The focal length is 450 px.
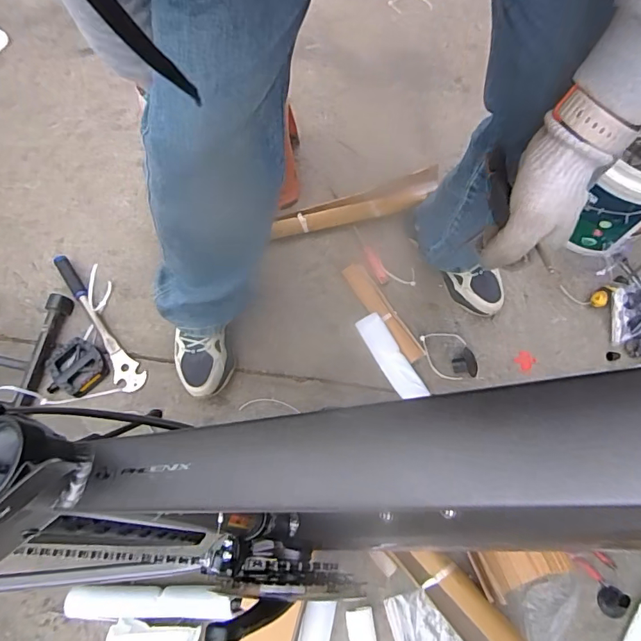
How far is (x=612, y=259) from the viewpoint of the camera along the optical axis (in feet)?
3.213

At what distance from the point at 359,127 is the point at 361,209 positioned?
0.250m

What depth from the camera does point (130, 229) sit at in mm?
1035

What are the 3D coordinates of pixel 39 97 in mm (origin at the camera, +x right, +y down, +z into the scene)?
(-767, -608, 1219)

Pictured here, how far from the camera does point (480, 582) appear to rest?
0.714 metres

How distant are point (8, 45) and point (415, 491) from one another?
1.676m

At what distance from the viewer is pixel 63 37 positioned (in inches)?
50.08

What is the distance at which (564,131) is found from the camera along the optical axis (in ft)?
1.214

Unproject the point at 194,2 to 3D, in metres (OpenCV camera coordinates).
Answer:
(-0.110, -0.278, 0.391)

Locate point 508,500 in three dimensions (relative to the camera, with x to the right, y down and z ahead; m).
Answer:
(0.057, 0.054, 0.134)

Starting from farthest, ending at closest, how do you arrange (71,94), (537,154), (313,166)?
1. (71,94)
2. (313,166)
3. (537,154)

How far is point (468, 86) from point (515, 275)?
544 millimetres

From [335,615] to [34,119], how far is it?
1368mm

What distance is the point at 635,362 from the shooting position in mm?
903

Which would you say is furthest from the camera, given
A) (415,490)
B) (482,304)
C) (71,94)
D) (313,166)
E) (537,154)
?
(71,94)

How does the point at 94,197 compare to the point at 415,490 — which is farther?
the point at 94,197

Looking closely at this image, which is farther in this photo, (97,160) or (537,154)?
(97,160)

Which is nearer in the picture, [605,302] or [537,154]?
[537,154]

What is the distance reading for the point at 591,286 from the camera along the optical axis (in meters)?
0.969

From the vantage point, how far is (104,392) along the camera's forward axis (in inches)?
35.20

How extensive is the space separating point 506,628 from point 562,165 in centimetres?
67.4

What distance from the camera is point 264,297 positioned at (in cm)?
97.5

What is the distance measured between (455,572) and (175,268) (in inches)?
26.53
